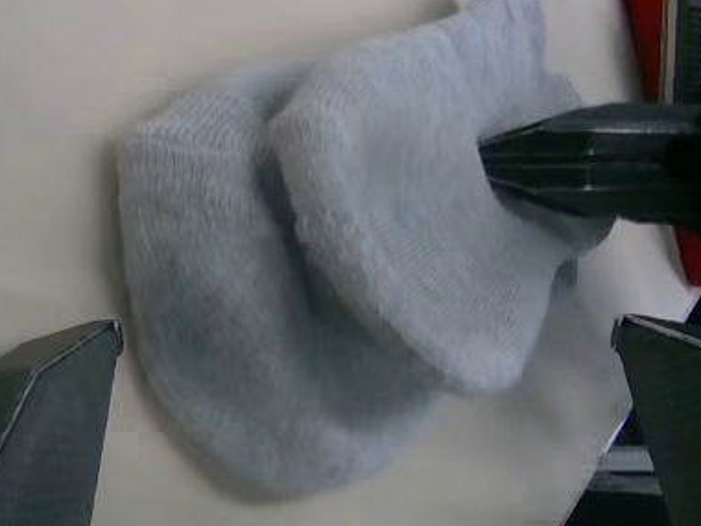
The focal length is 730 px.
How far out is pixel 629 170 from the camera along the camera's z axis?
0.196 metres

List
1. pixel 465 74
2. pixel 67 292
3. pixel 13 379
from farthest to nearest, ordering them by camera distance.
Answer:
pixel 465 74
pixel 67 292
pixel 13 379

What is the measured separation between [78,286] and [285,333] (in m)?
0.031

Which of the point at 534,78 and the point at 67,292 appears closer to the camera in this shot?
the point at 67,292

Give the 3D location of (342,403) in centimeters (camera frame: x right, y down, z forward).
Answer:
(-0.1, 2.2, 11.5)

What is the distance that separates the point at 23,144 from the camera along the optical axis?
0.093m

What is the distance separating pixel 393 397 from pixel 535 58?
0.131 metres

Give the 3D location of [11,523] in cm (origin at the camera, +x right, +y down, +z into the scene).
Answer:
(-3.0, 2.3, 6.2)

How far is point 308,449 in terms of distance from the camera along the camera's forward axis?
4.48 inches

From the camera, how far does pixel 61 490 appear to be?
2.89 inches

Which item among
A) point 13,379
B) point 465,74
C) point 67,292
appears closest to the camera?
point 13,379

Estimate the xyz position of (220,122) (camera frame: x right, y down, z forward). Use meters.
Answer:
(-0.018, -0.020, 0.101)

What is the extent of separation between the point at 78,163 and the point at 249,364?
0.038 meters

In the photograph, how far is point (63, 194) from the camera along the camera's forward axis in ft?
0.317

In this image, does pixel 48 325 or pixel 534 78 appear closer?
pixel 48 325

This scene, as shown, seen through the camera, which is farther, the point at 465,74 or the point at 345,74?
the point at 465,74

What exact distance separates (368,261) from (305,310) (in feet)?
0.045

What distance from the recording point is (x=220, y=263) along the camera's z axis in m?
0.105

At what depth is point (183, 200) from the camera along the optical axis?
10.2 centimetres

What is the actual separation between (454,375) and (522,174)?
0.083m

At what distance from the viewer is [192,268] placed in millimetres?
103

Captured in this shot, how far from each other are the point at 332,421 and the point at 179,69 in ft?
0.203

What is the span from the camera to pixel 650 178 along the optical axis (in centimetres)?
20.1
